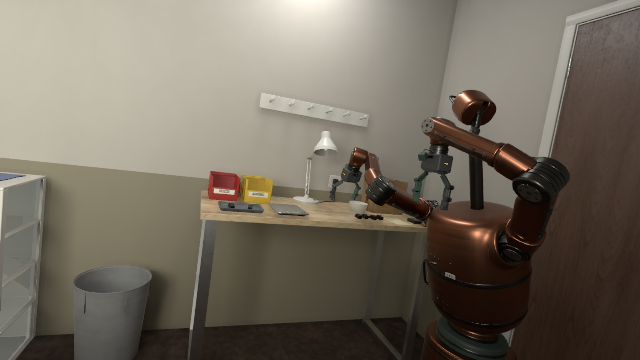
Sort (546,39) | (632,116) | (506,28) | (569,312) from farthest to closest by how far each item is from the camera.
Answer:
(506,28) → (546,39) → (569,312) → (632,116)

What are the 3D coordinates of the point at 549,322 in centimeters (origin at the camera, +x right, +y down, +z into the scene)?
(109.2, 67.8, 153.9)

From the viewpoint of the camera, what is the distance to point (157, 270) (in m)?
1.92

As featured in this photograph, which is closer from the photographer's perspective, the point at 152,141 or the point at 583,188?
the point at 583,188

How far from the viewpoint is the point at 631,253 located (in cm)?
128.1

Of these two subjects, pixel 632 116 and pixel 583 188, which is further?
pixel 583 188

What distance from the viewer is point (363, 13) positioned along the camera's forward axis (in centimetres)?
213.2

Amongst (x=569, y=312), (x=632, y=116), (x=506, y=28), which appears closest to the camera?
(x=632, y=116)

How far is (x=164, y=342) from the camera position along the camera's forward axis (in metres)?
1.85

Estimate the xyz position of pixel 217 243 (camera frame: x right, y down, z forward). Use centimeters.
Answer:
(-63.9, 39.6, 201.6)

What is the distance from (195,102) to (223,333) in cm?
142.0

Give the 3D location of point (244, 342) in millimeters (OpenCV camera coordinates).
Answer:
(-459, 987, 1964)

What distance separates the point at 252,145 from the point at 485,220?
135.5cm

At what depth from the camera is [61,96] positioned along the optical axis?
64.93 inches

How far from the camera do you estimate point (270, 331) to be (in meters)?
2.12

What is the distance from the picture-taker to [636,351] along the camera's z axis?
1236 mm

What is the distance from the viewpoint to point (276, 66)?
6.528 ft

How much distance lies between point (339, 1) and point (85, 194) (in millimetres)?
1876

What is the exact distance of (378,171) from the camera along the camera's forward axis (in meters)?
1.44

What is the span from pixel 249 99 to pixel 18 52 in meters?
1.11

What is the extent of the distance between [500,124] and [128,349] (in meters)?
2.37

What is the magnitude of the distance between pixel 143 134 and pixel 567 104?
2.20 meters

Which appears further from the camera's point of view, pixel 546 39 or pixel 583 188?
pixel 546 39
